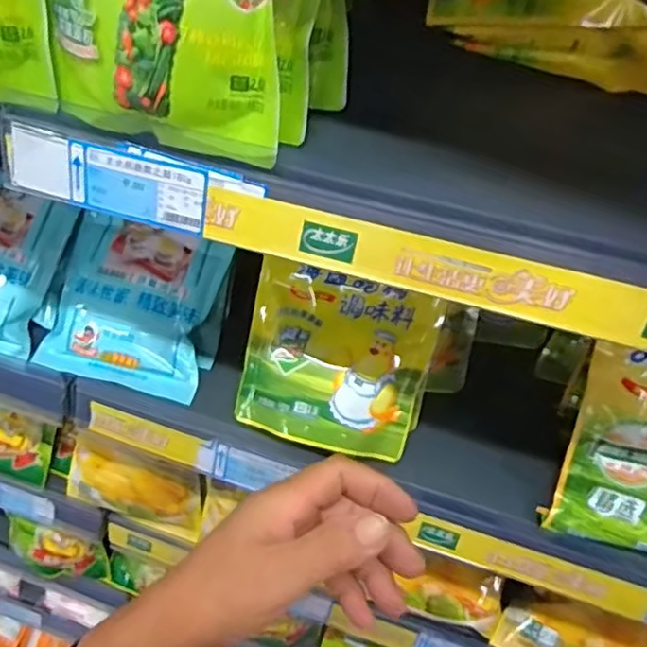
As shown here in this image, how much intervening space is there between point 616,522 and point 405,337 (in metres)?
0.199

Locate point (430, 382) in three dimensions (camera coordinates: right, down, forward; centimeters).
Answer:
(9.3, 5.2, 56.3)

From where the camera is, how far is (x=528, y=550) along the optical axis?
0.491 metres

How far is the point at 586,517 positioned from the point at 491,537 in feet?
0.230

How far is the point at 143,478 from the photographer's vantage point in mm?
646

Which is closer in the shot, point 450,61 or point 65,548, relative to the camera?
point 450,61

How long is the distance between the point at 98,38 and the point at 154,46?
0.033 meters

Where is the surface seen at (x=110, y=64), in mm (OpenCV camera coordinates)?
(-109, -132, 323)

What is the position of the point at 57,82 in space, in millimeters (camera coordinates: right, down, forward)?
(-149, -134, 351)

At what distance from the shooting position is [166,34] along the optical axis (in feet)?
1.004

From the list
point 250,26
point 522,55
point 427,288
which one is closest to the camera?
point 250,26

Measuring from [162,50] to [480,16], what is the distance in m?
0.242

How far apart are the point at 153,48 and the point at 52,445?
0.527 metres

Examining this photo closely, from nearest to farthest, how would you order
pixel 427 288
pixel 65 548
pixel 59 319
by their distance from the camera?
pixel 427 288
pixel 59 319
pixel 65 548

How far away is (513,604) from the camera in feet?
2.150

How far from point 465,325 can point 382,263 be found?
234 millimetres

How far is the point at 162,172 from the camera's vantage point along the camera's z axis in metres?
0.353

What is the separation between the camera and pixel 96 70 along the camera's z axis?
0.331 m

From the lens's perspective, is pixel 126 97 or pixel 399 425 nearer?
pixel 126 97

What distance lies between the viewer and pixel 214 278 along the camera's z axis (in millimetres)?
565

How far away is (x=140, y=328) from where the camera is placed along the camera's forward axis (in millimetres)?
548

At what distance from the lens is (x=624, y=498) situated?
0.471 metres
